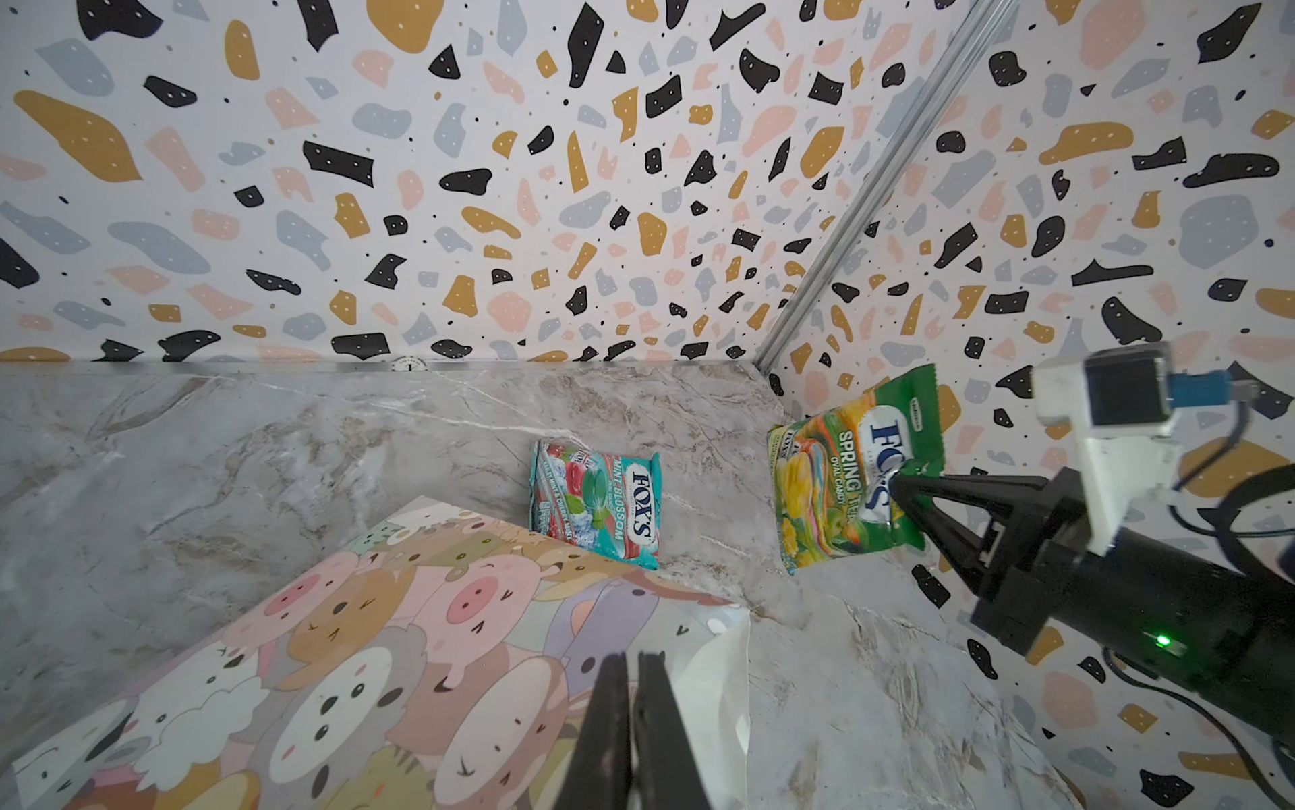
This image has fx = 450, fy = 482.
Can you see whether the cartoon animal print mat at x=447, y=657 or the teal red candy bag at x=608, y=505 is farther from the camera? teal red candy bag
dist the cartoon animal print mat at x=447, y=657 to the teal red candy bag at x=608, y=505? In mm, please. 293
